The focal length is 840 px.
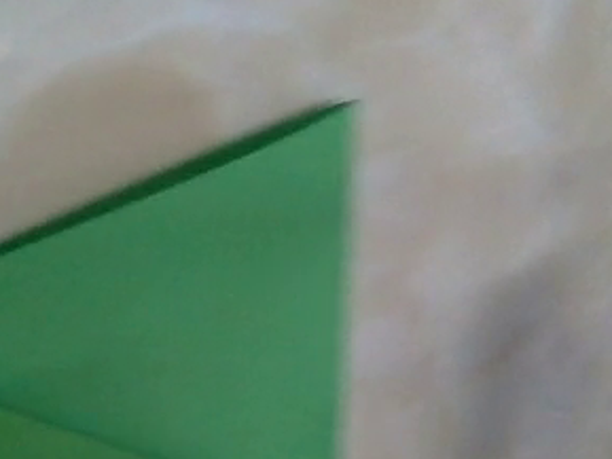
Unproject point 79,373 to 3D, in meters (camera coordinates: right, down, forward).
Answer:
(-0.020, 0.013, 0.072)

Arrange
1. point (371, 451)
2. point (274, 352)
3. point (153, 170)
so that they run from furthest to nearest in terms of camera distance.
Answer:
1. point (371, 451)
2. point (274, 352)
3. point (153, 170)

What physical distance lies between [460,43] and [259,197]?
4.4cm

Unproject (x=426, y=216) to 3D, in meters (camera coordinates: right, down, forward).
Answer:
(0.016, -0.001, 0.123)

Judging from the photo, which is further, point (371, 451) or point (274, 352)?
point (371, 451)

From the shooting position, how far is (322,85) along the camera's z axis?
94 mm

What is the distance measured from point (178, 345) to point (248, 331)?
0.011 metres

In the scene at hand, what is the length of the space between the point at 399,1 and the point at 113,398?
0.187 feet

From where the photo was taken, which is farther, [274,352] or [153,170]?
[274,352]

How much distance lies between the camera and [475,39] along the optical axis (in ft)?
0.395

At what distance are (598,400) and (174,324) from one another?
0.182m

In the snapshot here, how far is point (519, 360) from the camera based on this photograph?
17.3 centimetres

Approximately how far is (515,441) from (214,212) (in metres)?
0.126

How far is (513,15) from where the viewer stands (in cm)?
12.8

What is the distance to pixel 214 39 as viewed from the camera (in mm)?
79

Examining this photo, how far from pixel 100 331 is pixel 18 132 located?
2.0 centimetres

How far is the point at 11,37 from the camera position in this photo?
0.061 m

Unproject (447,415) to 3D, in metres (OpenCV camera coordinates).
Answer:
(0.025, 0.033, 0.150)

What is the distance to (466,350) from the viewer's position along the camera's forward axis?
148 millimetres

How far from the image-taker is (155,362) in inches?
3.17

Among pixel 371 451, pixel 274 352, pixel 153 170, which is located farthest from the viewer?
pixel 371 451

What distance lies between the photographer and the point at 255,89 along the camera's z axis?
0.279 ft
